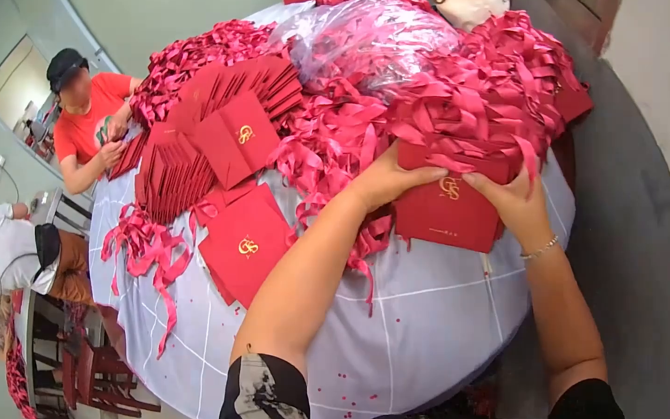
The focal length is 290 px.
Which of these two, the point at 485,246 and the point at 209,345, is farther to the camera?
the point at 209,345

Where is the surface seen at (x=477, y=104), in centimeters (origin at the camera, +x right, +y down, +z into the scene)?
(15.7, -12.0, 27.8)

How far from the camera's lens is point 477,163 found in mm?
300

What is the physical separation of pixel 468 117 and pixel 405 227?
0.19m

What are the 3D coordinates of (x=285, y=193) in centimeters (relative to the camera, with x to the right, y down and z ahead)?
(-8.7, -2.8, 49.7)

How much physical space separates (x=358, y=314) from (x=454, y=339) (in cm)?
13.6

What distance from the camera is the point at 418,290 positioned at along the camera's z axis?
0.37 meters

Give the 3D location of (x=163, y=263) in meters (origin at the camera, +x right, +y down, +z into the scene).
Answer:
(-0.346, 0.104, 0.490)

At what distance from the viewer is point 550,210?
14.18 inches

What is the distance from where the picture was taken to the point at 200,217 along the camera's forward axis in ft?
1.70

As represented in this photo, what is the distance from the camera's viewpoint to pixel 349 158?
0.46 metres

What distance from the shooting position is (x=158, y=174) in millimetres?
517

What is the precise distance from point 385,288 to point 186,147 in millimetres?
481

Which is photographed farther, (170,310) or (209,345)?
(170,310)

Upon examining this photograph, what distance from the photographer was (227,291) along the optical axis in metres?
0.44

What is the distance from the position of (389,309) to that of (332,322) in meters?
0.08

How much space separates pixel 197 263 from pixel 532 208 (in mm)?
531

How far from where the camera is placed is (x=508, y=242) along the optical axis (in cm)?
35.6

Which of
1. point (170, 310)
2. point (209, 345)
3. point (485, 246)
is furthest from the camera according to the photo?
point (170, 310)

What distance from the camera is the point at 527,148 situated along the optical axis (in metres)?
0.26

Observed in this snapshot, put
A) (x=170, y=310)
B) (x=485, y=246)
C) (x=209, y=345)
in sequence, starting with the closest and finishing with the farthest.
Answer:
(x=485, y=246) → (x=209, y=345) → (x=170, y=310)

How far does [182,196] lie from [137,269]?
7.66 inches
